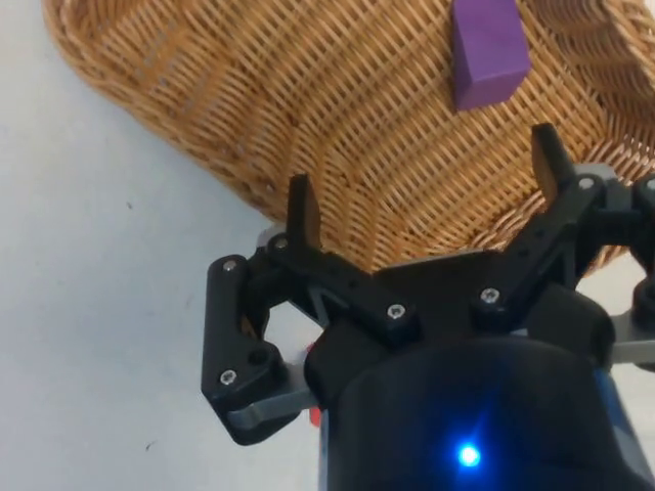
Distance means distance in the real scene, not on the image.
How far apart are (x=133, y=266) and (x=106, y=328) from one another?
0.06 m

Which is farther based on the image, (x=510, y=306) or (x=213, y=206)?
(x=213, y=206)

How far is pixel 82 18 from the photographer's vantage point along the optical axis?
24.9 cm

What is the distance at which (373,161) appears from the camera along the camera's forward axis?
0.35 meters

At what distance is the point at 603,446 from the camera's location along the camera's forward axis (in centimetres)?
10.2

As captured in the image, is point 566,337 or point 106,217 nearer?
point 566,337

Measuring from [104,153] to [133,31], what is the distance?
0.311 ft

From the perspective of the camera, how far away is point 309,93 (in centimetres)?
32.1

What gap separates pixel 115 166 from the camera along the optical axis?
1.158 feet

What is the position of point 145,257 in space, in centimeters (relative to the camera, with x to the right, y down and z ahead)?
(-11.6, 0.1, 39.5)

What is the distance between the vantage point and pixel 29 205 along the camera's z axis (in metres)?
0.36

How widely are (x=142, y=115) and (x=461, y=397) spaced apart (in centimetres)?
21.0

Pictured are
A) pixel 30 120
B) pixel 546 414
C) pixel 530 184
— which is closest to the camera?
pixel 546 414

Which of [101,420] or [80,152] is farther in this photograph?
[101,420]

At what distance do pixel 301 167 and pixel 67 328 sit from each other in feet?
0.70

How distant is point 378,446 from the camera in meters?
0.11

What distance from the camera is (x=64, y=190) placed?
360mm

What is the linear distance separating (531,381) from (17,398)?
1.481 ft

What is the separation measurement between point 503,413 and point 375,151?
25.6cm

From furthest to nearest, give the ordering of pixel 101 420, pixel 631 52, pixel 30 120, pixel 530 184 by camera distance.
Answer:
1. pixel 101 420
2. pixel 530 184
3. pixel 30 120
4. pixel 631 52

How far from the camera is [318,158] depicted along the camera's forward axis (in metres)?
0.34

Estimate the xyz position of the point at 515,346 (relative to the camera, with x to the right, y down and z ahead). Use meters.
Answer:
(0.035, 0.017, 0.117)

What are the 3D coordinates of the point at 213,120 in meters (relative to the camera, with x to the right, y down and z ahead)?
(-0.054, -0.064, 0.291)
